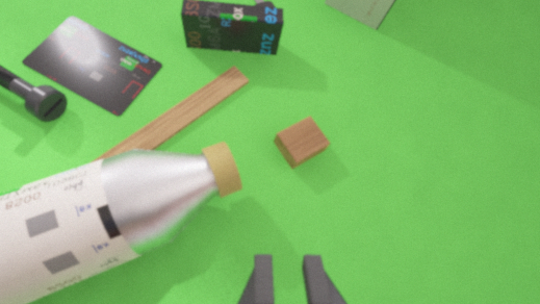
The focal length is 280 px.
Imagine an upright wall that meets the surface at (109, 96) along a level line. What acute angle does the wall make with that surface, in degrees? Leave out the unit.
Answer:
90
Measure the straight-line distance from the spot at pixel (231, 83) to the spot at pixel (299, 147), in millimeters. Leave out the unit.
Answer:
72
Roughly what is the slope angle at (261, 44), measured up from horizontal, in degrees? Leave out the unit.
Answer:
90
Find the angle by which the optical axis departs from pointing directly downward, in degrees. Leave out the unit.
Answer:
24
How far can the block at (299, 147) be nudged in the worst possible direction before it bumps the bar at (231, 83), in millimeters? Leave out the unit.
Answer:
48
